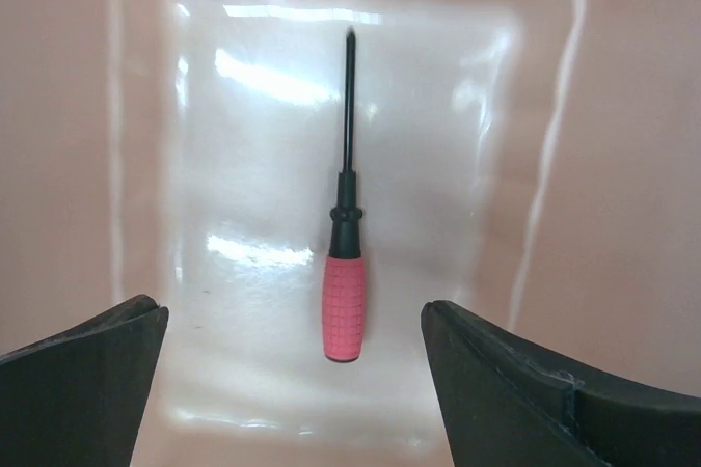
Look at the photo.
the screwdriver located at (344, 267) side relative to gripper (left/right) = Right.
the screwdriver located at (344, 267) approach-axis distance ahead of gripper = 58 mm.
